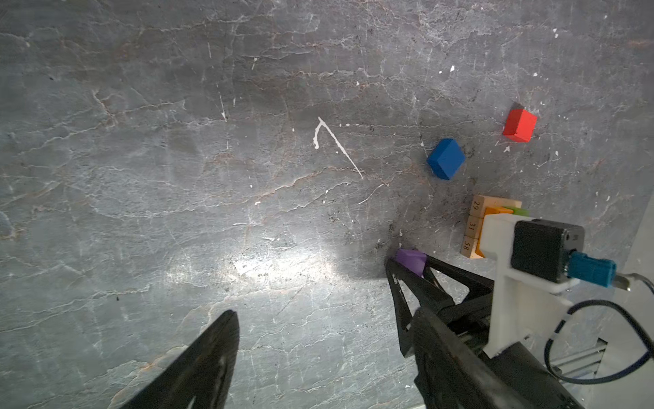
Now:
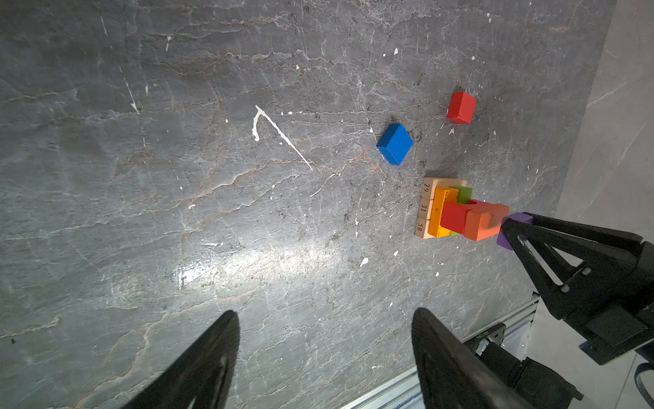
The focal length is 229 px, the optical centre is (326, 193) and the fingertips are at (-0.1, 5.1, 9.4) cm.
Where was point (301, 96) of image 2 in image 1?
[359, 110]
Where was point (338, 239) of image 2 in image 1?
[382, 248]
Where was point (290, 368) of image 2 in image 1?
[325, 369]
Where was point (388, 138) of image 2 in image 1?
[439, 152]
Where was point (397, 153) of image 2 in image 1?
[447, 168]
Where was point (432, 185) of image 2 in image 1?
[482, 203]
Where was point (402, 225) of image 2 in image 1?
[447, 241]
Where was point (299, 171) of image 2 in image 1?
[350, 179]
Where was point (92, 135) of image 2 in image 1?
[191, 137]
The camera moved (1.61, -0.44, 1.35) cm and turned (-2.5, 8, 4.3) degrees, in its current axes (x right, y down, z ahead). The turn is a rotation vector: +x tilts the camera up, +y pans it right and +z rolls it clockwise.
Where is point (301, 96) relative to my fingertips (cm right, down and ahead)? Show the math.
Match in image 1: (359, 110)
Lens distortion: small
Corrected for the turn = (359, 110) rotated by (2.5, -8, -4.3) degrees = (320, 98)
Shift in x = 320 - 301 = 19 px
Pixels from centre = 320 - 326 = -6 px
Depth = (focal length * move right - pixels from centre * move ahead) / shift = (229 * 1.61 - (-6) * 1.35) / 19 = (368.69 - (-8.1)) / 19 = 376.79 / 19 = 19.8 cm
Right of the camera ≈ -2.2 cm
Down from the camera ≈ -7.8 cm
Offset = (right, down, depth) - fingertips = (-2.2, -7.8, 19.8) - (-0.1, 5.1, 9.4) = (-2.1, -12.9, 10.4) cm
Between the fingers? no
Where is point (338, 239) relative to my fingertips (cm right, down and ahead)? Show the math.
Match in image 1: (382, 248)
Lens distortion: small
Corrected for the turn = (382, 248) rotated by (2.5, -8, -4.3) degrees = (352, 233)
Shift in x = 352 - 338 = 14 px
Pixels from centre = 352 - 326 = 26 px
Depth = (focal length * move right - pixels from centre * move ahead) / shift = (229 * 1.61 - 26 * 1.35) / 14 = (368.69 - 35.1) / 14 = 333.59 / 14 = 23.8 cm
Right of the camera ≈ 1.3 cm
Down from the camera ≈ 4.4 cm
Offset = (right, down, depth) - fingertips = (1.3, 4.4, 23.8) - (-0.1, 5.1, 9.4) = (1.4, -0.7, 14.4) cm
Between the fingers? no
